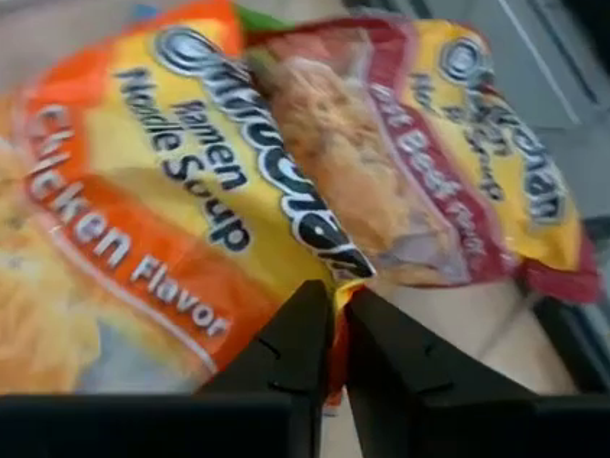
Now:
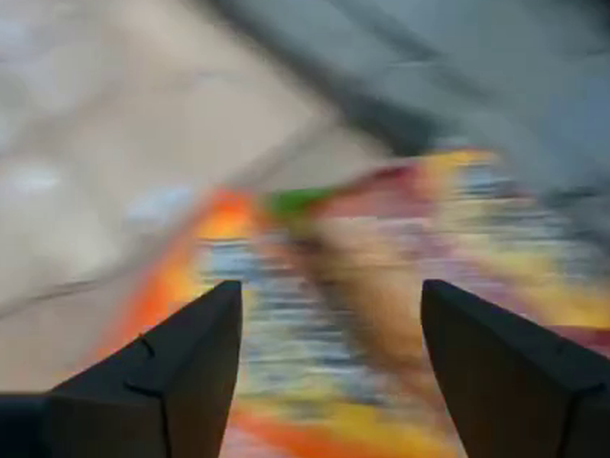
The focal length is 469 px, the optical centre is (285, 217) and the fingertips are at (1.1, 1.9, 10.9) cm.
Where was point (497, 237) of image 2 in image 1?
[467, 132]
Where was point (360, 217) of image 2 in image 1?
[320, 63]
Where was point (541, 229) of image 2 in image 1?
[510, 135]
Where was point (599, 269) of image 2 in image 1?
[553, 196]
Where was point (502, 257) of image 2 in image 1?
[467, 156]
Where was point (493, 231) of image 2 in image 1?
[463, 124]
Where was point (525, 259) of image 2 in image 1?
[490, 165]
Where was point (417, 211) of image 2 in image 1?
[383, 77]
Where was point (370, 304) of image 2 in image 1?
[329, 174]
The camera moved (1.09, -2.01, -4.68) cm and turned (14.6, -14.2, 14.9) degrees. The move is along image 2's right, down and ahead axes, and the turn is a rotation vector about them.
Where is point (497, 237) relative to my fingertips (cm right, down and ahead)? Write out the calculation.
Same point in image 1: (467, 132)
Lens distortion: small
Corrected for the turn = (467, 132) rotated by (-14.6, 14.2, -14.9) degrees = (593, 184)
Parallax in x = 593 − 497 = 96 px
Pixels from centre = 593 − 285 = 308 px
Depth = (focal length × move right − pixels from centre × move ahead) / parallax = (469 × 1.09 − 308 × (-4.68)) / 96 = (511.21 − (-1441.44)) / 96 = 1952.65 / 96 = 20.3 cm
Right of the camera = (x − centre x) × depth / focal length = (497 − 285) × 20.3 / 469 = 9.2 cm
Down from the camera = (y − centre y) × depth / focal length = (237 − 217) × 20.3 / 469 = 0.9 cm
Offset = (right, down, depth) − fingertips = (9.2, 0.9, 20.3) − (1.1, 1.9, 10.9) = (8.1, -1.0, 9.4) cm
Between the fingers? no
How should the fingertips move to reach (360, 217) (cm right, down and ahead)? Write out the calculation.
Same point in image 1: (320, 63)
Lens distortion: small
Corrected for the turn = (320, 63) rotated by (-14.6, 14.2, -14.9) degrees = (410, 165)
Parallax in y = 165 − 217 = -52 px
Pixels from centre = 165 − 217 = -52 px
Depth = (focal length × move down − pixels from centre × move ahead) / parallax = (469 × (-2.01) − (-52) × (-4.68)) / (-52) = (-942.69 − 243.36) / (-52) = -1186.05 / (-52) = 22.8 cm
Right of the camera = (x − centre x) × depth / focal length = (360 − 285) × 22.8 / 469 = 3.6 cm
Down from the camera = (y − centre y) × depth / focal length = (217 − 217) × 22.8 / 469 = 0.0 cm
Offset = (right, down, depth) − fingertips = (3.6, 0.0, 22.8) − (1.1, 1.9, 10.9) = (2.5, -1.9, 11.9) cm
Between the fingers? no
